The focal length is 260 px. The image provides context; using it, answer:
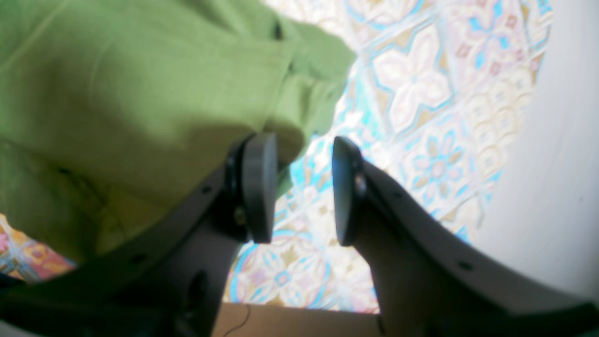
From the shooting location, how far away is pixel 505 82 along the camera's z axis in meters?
0.26

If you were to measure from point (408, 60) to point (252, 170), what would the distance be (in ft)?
0.64

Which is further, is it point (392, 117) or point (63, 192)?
point (392, 117)

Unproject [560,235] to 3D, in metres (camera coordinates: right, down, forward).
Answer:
(0.354, 0.089, 0.342)

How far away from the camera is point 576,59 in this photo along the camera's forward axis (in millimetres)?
284

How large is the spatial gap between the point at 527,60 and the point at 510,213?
168 millimetres

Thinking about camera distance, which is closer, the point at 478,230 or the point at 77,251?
the point at 77,251

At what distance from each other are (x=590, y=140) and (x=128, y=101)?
0.50m

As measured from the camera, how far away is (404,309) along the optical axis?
0.07m

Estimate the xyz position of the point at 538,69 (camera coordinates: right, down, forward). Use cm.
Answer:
(25.4, -10.5, 26.8)

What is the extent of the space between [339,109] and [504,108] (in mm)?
189

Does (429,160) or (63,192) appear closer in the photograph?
(63,192)

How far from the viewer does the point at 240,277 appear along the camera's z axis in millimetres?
209

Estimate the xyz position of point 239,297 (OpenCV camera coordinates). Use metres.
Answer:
(-0.049, 0.106, 0.212)

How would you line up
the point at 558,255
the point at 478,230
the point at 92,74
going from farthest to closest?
the point at 558,255 → the point at 478,230 → the point at 92,74

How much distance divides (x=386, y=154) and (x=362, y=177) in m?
0.15

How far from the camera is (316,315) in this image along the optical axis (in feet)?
0.78

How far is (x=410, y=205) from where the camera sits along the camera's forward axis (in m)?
0.08

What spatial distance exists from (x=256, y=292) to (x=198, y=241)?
16.8cm

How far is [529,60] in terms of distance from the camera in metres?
0.26

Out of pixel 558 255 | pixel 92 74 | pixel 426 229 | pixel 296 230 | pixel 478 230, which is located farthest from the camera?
pixel 558 255

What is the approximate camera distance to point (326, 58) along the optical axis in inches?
6.99

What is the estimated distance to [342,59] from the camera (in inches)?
7.28
